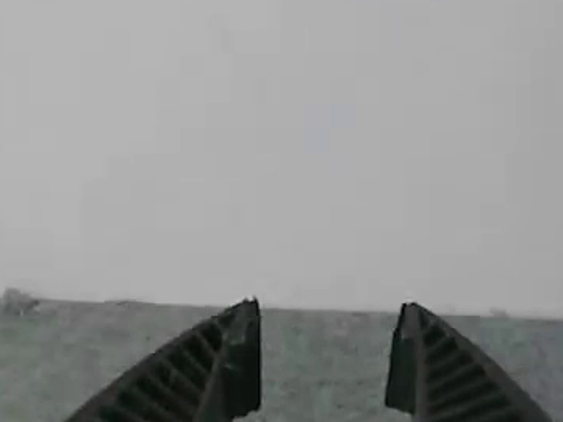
How far from the spot at pixel [365, 69] is the spot at pixel [376, 246]? In inches, please.
5.6 inches.
What is the distance between the spot at pixel [369, 175] and the spot at pixel [293, 243], measured point to point? In inches, please.
3.5 inches.
Report the depth value at the spot at pixel [376, 246]. In inches, please.
22.1 inches.
How much distance lies between the spot at pixel [318, 214] and the spot at pixel [135, 108], point to point? In inches, please.
6.8 inches.
Find the distance between the spot at pixel [365, 69] and the camera. In inches, please.
20.1 inches.
I need to know if the spot at pixel [260, 299] is closer than 50 inches to the camera. Answer yes or no.
Yes.
